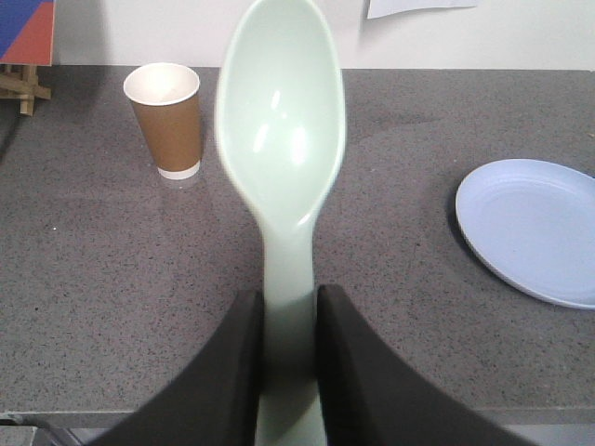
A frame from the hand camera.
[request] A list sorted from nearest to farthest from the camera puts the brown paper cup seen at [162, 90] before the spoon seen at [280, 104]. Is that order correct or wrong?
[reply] wrong
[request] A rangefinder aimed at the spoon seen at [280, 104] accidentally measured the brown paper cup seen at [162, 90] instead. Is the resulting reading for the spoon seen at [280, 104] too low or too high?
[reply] too high
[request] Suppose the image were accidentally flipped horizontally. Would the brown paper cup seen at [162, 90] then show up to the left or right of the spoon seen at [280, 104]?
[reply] right
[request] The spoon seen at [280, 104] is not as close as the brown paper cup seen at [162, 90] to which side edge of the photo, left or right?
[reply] left
